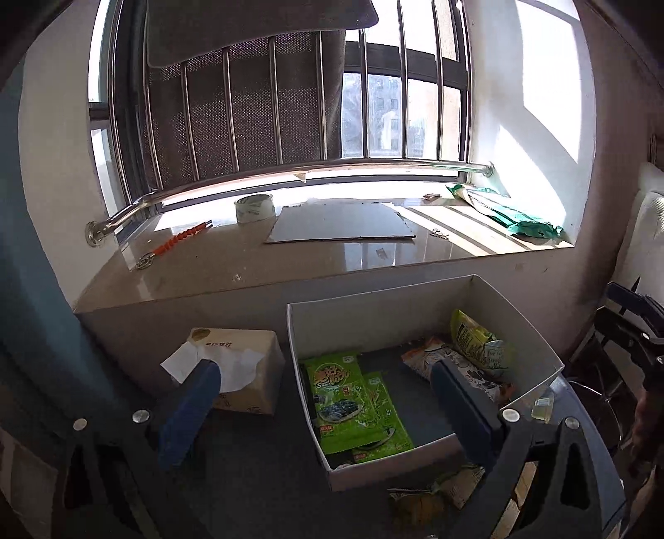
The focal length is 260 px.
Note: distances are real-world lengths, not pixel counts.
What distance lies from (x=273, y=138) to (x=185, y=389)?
715mm

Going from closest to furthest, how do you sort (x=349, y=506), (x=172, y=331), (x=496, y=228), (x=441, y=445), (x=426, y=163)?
1. (x=441, y=445)
2. (x=349, y=506)
3. (x=172, y=331)
4. (x=496, y=228)
5. (x=426, y=163)

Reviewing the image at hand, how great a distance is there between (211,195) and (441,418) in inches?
33.04

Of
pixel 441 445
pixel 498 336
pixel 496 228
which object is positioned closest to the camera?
pixel 441 445

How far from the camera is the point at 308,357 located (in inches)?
14.17

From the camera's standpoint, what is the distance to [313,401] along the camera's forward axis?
0.295m

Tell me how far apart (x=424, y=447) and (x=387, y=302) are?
0.663ft

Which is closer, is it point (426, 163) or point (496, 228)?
point (496, 228)

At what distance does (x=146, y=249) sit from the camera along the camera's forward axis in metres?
0.501

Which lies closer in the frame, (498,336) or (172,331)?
(498,336)

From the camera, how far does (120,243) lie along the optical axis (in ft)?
1.819

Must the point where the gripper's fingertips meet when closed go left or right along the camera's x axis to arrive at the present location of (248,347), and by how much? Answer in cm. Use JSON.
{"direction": "left", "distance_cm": 9.8}

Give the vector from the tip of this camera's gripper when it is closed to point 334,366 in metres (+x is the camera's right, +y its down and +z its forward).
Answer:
(0.010, 0.075, 0.210)

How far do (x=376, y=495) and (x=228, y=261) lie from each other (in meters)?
0.413

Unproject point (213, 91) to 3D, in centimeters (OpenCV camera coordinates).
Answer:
(-31.4, -53.8, 49.5)

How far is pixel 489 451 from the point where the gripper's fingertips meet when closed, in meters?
0.092

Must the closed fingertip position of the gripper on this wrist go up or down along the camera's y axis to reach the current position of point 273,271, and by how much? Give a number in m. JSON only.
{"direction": "up", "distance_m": 0.058}

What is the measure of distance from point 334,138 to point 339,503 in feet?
2.678

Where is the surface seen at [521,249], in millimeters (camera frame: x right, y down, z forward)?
(409, -79, 419)

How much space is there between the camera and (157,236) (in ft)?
1.850

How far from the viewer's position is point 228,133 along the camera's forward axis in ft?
1.914

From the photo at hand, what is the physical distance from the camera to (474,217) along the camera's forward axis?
554 mm

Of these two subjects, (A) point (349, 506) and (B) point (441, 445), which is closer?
(B) point (441, 445)

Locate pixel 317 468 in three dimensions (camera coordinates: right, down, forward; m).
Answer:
(-0.011, 0.214, 0.246)

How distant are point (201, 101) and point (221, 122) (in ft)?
0.318

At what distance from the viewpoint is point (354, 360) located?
34.8 centimetres

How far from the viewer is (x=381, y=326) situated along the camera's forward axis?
13.90 inches
